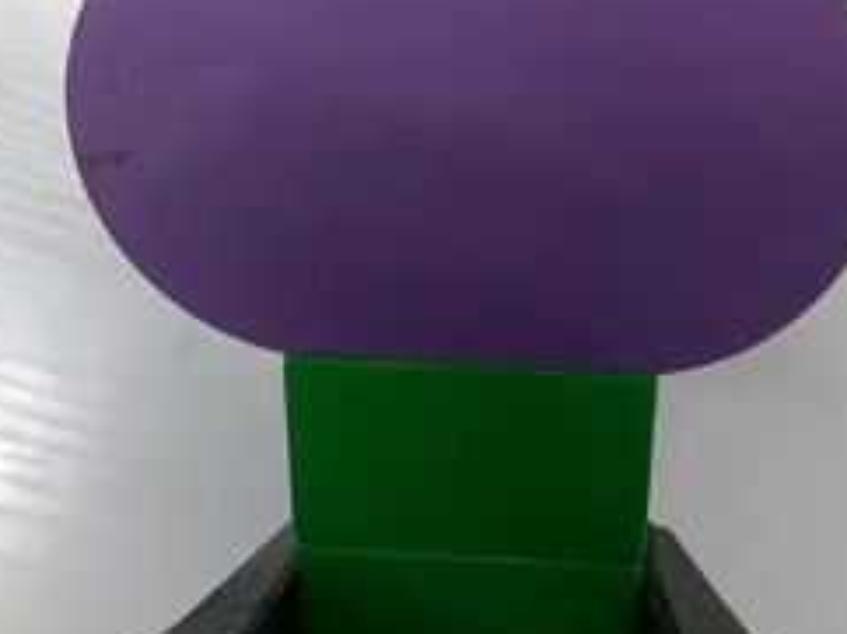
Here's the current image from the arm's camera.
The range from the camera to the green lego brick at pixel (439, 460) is 5 inches.
